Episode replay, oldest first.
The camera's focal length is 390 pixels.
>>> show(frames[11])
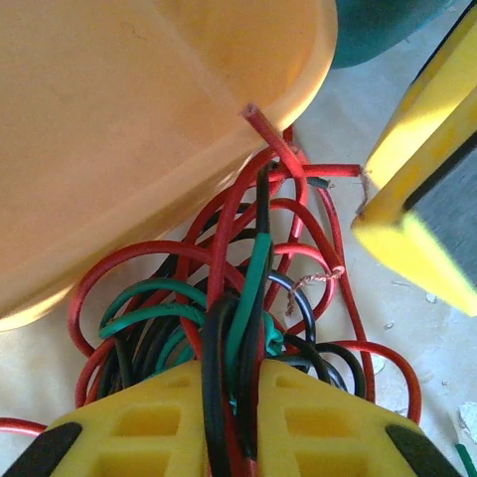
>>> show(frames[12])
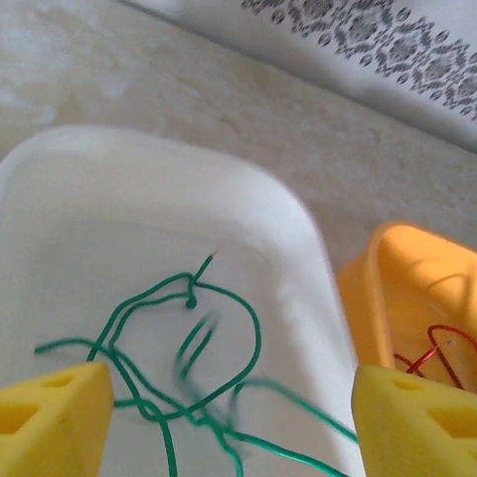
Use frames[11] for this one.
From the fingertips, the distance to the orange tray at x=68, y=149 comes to ten centimetres.
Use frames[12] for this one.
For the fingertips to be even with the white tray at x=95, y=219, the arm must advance fourteen centimetres.
